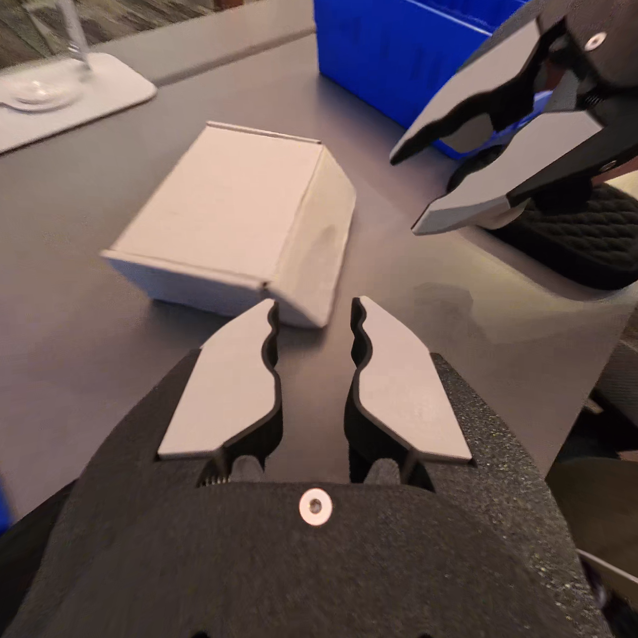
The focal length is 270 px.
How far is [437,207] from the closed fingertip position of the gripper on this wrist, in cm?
10.0

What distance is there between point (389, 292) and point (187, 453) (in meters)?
0.19

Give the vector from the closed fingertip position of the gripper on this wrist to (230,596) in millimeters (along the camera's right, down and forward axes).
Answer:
(-12, 49, -105)

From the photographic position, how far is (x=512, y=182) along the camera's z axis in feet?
0.46

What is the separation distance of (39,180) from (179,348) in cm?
25.7

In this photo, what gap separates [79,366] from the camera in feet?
0.62

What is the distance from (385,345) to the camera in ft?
0.32

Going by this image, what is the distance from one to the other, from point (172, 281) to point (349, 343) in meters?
0.13

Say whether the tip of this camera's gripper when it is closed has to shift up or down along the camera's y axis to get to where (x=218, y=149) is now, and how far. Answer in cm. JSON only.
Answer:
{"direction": "up", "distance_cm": 13.1}

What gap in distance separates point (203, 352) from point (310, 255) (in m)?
0.12

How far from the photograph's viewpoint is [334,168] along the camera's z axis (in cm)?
22.7

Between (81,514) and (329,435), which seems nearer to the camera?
(81,514)

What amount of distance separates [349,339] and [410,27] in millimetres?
315

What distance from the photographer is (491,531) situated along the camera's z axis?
0.05 meters

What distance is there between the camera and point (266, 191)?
19.6 centimetres

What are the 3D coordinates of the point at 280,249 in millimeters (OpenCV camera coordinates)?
(-25, -45, 172)

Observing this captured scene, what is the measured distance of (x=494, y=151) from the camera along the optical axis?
0.941 ft

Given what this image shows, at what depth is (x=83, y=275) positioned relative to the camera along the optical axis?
223 mm

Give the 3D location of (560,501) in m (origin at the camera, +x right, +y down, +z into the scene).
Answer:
(0.189, 0.143, 0.210)

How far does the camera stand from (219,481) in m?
0.07

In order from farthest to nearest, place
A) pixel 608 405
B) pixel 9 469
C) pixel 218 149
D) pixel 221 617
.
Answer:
1. pixel 608 405
2. pixel 218 149
3. pixel 9 469
4. pixel 221 617

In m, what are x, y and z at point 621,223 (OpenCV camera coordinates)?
(0.274, -0.086, 0.242)

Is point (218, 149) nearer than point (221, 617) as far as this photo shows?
No

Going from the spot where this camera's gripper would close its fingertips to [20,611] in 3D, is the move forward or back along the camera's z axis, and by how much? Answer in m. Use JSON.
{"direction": "back", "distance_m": 0.103}

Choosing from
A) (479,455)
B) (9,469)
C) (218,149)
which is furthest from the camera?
(218,149)

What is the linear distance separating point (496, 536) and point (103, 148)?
437 millimetres

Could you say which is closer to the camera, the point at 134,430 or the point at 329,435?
the point at 134,430
